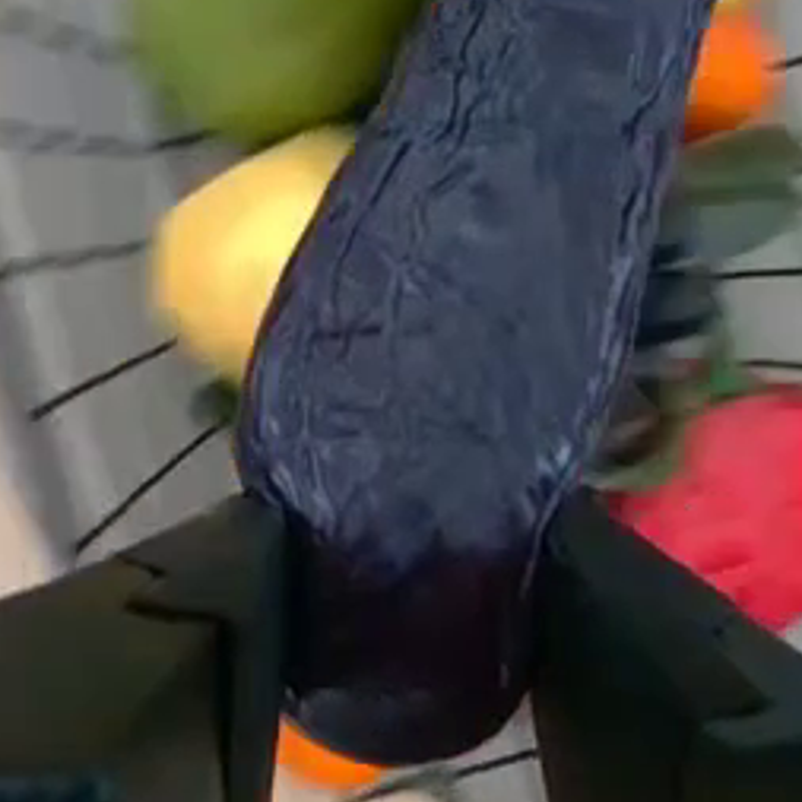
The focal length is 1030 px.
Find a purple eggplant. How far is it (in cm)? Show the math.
Position in the image: (486, 277)
Edge pixels: (324, 200), (641, 303)
Apparent size = √((641 - 324)² + (303 - 200)²) = 333 px
Real size ≈ 3.3 cm
Depth = focal length × real size / apparent size = 1030 × 3.3 / 333 = 10.2 cm
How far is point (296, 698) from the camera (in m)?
0.099
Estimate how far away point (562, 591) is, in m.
0.083
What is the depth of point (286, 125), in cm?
27.4
